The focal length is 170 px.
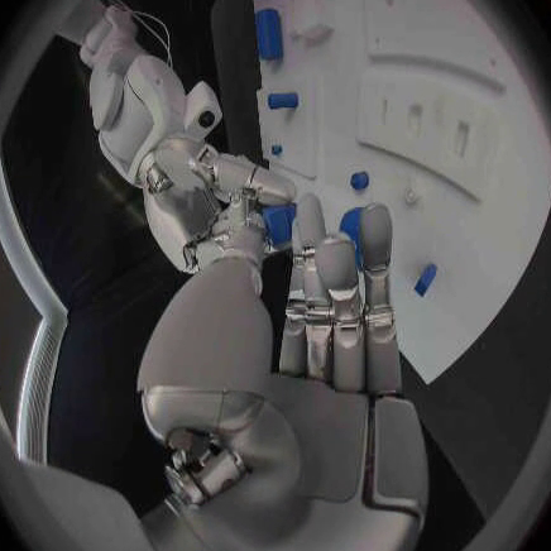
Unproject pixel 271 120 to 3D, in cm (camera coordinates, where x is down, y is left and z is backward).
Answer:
(-19.7, 0.7, -23.1)

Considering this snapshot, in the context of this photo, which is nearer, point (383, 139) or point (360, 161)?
point (383, 139)

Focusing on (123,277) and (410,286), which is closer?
(410,286)

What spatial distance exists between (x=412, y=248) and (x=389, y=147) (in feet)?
0.245

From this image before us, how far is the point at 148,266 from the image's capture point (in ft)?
3.748

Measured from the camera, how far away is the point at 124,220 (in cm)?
102.9

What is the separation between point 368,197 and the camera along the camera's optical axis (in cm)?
15.5

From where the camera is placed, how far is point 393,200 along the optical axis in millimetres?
129

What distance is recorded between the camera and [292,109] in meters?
0.182

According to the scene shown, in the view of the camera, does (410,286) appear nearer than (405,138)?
No

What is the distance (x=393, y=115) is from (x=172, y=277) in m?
1.233

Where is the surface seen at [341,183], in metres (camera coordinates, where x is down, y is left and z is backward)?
(-0.086, -0.077, -0.181)

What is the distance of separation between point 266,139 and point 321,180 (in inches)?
5.20

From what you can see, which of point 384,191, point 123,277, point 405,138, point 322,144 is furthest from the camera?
point 123,277

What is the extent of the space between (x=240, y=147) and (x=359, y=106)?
1.325 ft

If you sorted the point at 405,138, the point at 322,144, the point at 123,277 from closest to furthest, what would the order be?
the point at 405,138 < the point at 322,144 < the point at 123,277

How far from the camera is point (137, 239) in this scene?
3.826 ft

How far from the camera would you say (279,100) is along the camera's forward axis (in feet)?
0.515

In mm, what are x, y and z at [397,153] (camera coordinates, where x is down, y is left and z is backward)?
(-78, -97, -103)

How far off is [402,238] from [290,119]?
0.183 m

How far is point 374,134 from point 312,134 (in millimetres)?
84

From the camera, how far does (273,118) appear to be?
22.3 centimetres

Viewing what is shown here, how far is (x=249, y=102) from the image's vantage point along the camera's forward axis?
0.301 m
